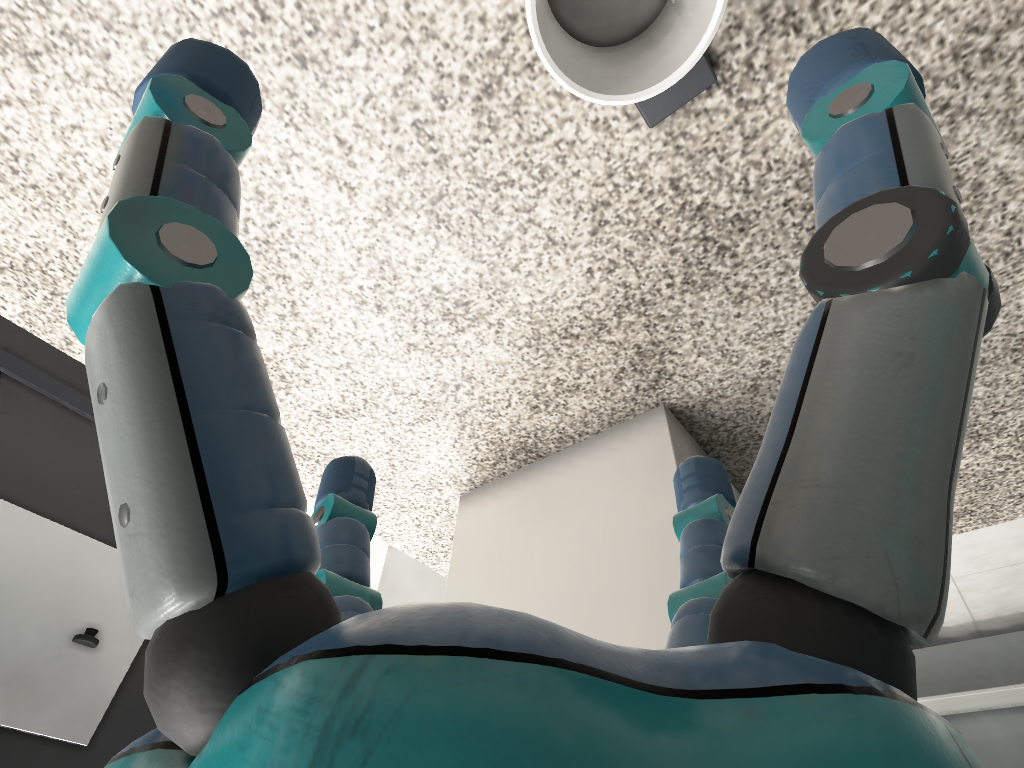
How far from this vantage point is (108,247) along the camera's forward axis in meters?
0.053

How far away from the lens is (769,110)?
37.1 centimetres

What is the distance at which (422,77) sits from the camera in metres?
0.369

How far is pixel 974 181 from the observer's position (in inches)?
15.56

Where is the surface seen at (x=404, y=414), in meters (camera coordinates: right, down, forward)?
(-0.122, 0.035, 0.606)

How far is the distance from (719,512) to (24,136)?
0.558 meters

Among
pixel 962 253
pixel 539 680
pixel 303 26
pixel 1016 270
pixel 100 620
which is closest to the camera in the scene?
pixel 539 680

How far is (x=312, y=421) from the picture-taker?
623mm

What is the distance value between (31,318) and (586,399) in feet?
1.878

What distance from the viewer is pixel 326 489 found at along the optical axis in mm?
147

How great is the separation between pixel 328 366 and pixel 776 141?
45.0 centimetres

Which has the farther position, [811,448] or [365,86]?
[365,86]

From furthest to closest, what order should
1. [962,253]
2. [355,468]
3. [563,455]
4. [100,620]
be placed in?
[100,620], [563,455], [355,468], [962,253]

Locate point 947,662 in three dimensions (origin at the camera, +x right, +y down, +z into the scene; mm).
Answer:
(2172, 1389, 2663)

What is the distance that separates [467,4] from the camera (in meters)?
0.339

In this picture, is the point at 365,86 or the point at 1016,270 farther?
the point at 1016,270

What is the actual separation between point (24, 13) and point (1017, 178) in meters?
0.704

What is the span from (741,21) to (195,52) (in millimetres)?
366

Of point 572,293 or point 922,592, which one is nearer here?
point 922,592

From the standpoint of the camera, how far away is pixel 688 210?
0.423 metres

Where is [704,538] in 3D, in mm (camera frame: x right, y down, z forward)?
(46, 37, 129)

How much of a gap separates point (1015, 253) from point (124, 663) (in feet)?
6.134

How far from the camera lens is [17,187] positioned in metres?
0.442
